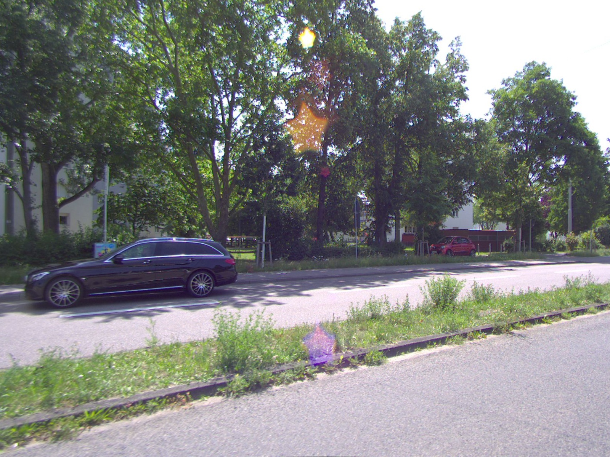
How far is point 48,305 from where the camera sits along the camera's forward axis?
27.5ft

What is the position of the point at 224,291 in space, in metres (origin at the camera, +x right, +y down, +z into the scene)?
(-2.07, 1.58, 9.89)

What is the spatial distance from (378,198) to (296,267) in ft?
41.7

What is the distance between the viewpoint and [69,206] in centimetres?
3721

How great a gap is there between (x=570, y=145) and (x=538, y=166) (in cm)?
752

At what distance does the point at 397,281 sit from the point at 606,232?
4451 centimetres

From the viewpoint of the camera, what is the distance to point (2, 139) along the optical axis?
15645 mm

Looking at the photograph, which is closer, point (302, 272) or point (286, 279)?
point (286, 279)

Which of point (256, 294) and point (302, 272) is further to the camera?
point (302, 272)

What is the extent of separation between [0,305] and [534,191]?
28.7 m

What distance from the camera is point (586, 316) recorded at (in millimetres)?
6343

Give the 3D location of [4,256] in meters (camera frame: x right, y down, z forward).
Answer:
(-11.63, 1.05, 15.29)

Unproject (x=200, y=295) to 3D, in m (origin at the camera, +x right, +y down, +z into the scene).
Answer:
(-2.57, 1.58, 9.42)

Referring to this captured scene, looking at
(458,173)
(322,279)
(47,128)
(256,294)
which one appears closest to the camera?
(256,294)

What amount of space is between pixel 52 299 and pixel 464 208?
55.4m

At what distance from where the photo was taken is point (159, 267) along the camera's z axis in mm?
9094

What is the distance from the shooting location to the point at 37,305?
329 inches

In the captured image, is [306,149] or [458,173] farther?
[458,173]

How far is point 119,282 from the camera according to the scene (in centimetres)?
874

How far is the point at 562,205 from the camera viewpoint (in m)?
48.8

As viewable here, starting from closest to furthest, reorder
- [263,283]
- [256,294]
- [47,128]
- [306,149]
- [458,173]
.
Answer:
1. [256,294]
2. [263,283]
3. [47,128]
4. [306,149]
5. [458,173]

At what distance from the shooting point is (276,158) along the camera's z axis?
1668 centimetres

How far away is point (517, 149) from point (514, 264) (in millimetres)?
19294
